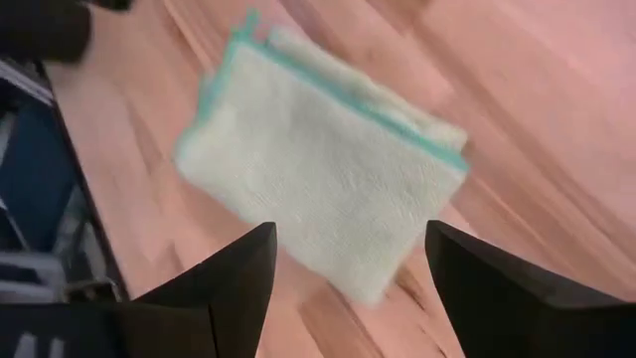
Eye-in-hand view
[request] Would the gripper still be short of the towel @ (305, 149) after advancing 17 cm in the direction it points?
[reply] no
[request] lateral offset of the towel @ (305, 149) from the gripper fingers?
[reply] About 2.4 cm to the left, I think.
